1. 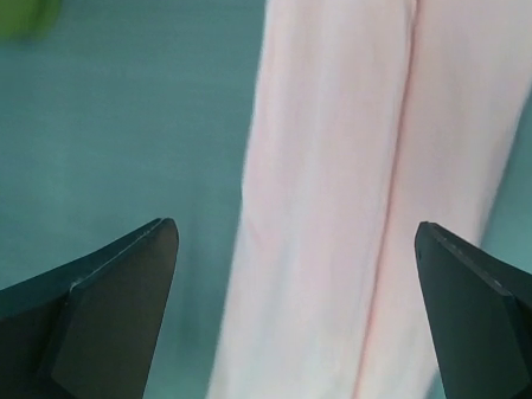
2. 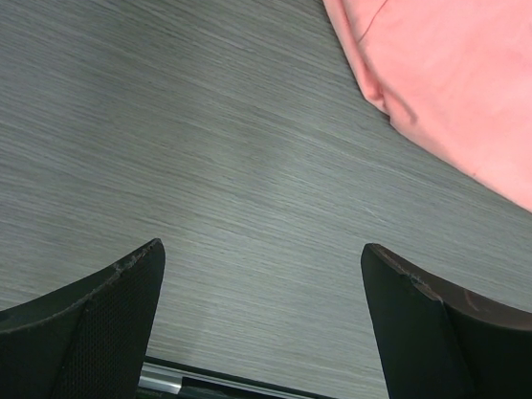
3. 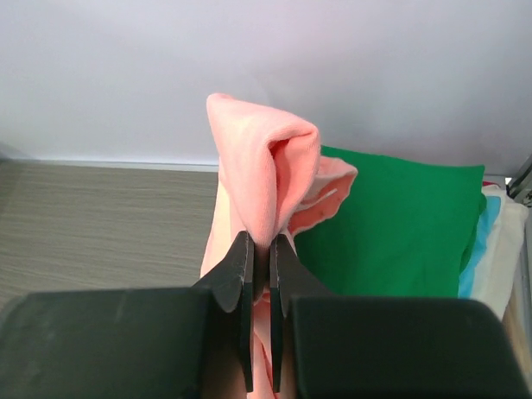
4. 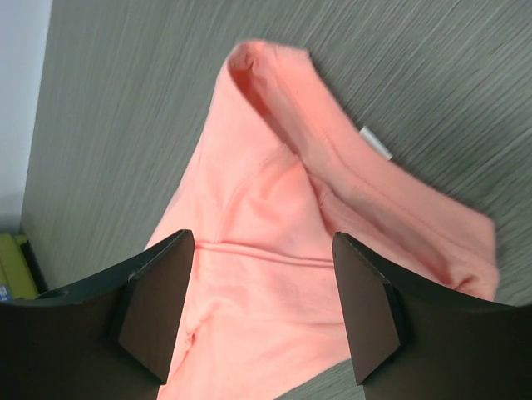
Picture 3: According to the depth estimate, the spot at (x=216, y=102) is 7.3in from the camera.
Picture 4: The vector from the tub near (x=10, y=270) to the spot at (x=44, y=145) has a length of 11.7in.
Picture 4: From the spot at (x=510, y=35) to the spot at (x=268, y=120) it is 5.6in.
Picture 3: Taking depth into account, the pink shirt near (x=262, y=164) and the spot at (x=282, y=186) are 0.5in apart.
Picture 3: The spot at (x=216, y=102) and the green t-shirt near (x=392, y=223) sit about 8.7in from each other.
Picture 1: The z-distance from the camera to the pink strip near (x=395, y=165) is 12.5in.
